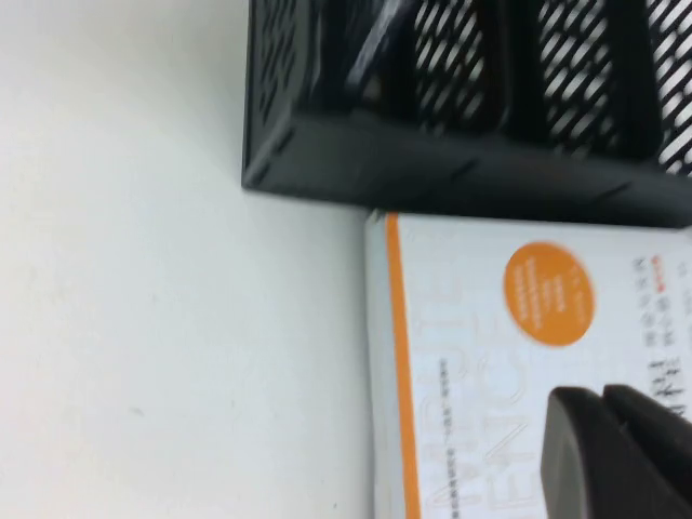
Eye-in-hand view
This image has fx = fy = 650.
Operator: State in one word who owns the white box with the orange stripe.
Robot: Unknown
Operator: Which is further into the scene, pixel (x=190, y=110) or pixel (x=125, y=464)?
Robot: Pixel (x=190, y=110).
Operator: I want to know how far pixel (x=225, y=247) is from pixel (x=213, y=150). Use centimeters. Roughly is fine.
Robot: About 5 centimetres.
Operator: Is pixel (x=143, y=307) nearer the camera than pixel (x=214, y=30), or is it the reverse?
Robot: Pixel (x=143, y=307).
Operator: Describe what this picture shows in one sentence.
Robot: A black slatted basket or organizer sits on a white surface beside a white box with an orange stripe and an orange circle, with a dark gripper tip at the lower right.
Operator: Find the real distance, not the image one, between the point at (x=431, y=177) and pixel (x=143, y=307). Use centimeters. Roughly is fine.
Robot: About 14 centimetres.
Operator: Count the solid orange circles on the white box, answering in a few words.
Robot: One orange circle
